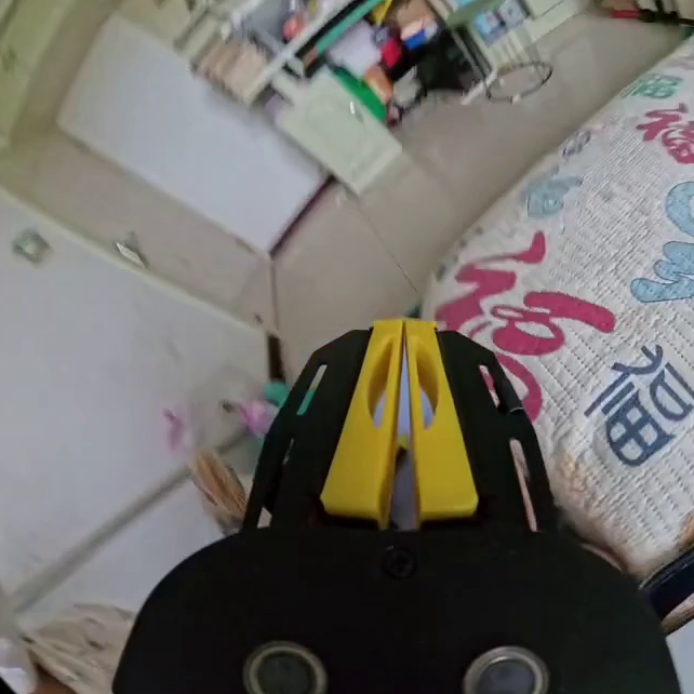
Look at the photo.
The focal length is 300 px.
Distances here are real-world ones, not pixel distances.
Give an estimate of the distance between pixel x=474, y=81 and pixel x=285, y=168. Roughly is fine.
about 146 cm
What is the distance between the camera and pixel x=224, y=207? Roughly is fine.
about 218 cm
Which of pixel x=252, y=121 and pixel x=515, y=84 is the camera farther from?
pixel x=252, y=121
